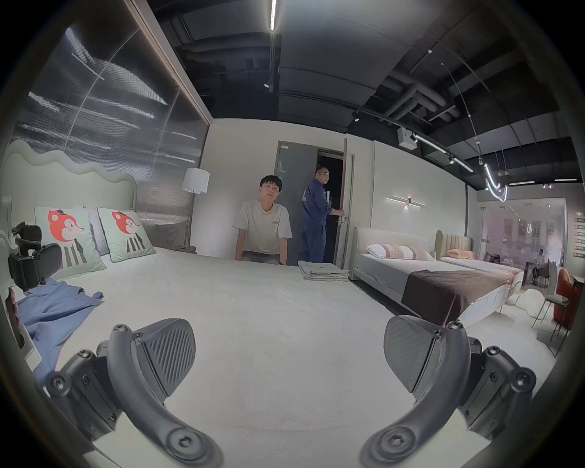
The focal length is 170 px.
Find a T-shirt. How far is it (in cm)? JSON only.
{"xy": [265, 226], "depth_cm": 148.6}
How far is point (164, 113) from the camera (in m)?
1.365
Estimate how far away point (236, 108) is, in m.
2.657
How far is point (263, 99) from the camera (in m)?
2.689
